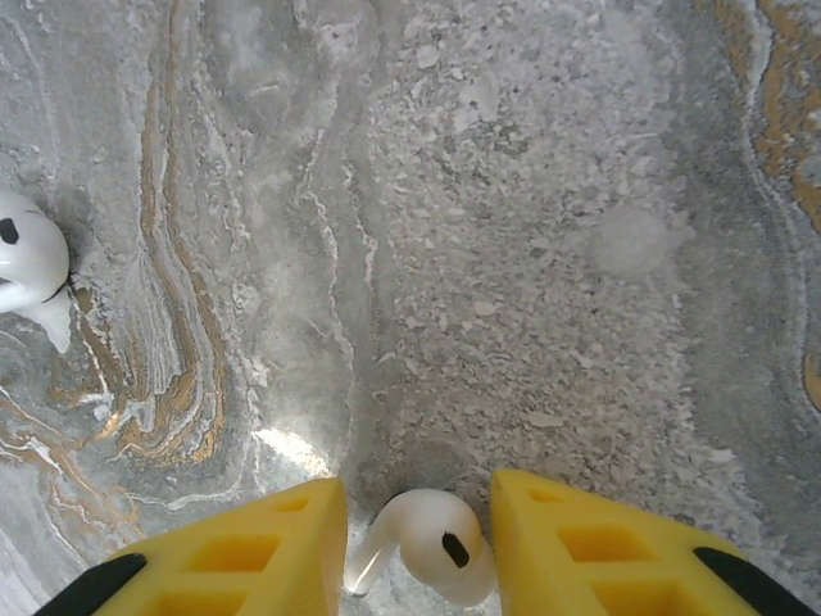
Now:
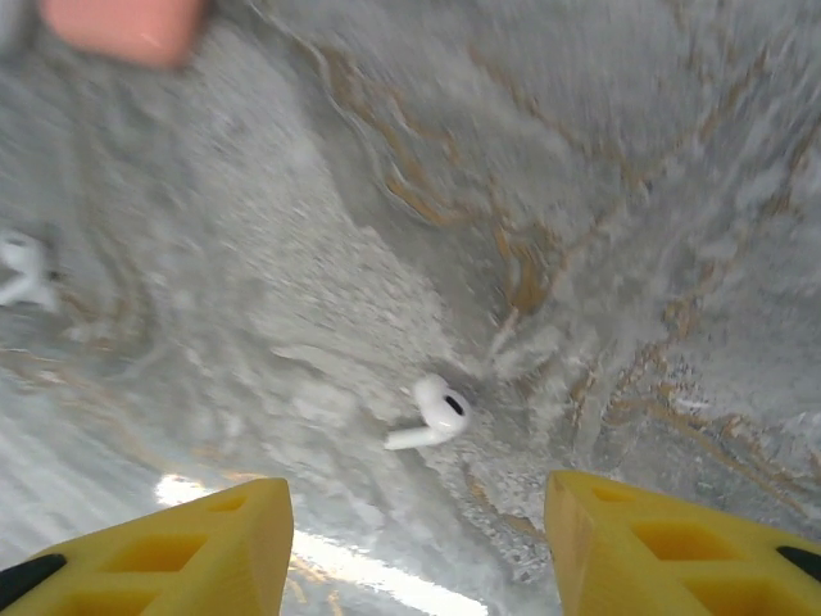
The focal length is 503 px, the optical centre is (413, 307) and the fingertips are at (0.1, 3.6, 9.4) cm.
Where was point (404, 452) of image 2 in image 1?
out of view
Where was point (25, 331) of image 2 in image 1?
[9, 363]
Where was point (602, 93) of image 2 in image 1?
out of view
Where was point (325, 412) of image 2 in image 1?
out of view
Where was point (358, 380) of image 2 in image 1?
out of view
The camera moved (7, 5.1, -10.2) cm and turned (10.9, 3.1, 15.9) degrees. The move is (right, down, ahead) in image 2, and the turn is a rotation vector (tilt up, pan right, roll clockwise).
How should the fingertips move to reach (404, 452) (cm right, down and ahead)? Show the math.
Match in image 1: out of view, so can't triangulate
Depth by eye ~ 17.7 cm
Right of the camera = (x - centre x) * depth / focal length = (404 - 413) * 17.7 / 503 = -0.3 cm
Down from the camera = (y - centre y) * depth / focal length = (452 - 307) * 17.7 / 503 = 5.1 cm
Offset = (right, down, depth) - fingertips = (-0.3, 5.1, 17.7) - (0.1, 3.6, 9.4) = (-0.4, 1.5, 8.3) cm
Between the fingers? no
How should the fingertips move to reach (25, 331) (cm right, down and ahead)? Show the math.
Match in image 1: (9, 363)
Lens distortion: small
Without the rotation = (9, 363) rotated by (-10.9, -3.1, -15.9) degrees = (-17, 595)
Shift in y = 595 - 331 = 264 px
Pixels from centre = 595 - 307 = 288 px
Depth = (focal length * move down - pixels from centre * move ahead) / shift = (503 * 5.1 - 288 * (-10.2)) / 264 = (2565.3 - (-2937.6)) / 264 = 5502.9 / 264 = 20.8 cm
Right of the camera ~ -16.3 cm
Down from the camera ~ 1.0 cm
Offset = (right, down, depth) - fingertips = (-16.3, 1.0, 20.8) - (0.1, 3.6, 9.4) = (-16.4, -2.6, 11.4) cm
Between the fingers? no
